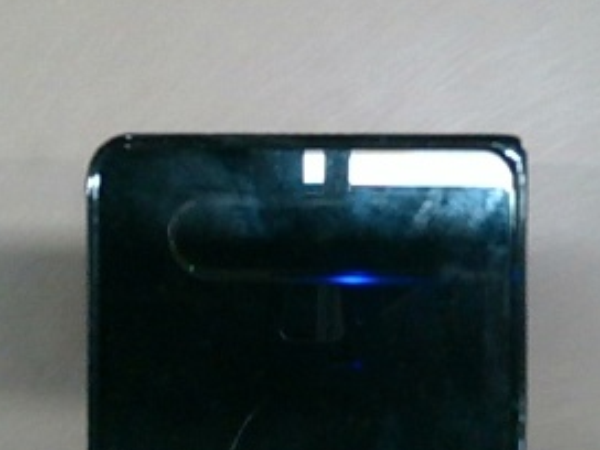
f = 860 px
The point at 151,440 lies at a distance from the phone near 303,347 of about 29 mm.
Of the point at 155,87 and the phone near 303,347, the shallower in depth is the phone near 303,347.
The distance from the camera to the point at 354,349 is 134 mm.
